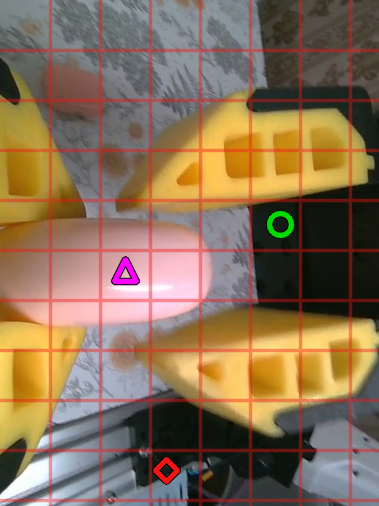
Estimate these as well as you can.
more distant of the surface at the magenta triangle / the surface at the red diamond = surface at the red diamond
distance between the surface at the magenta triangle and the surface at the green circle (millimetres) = 98
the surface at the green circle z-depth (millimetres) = 148
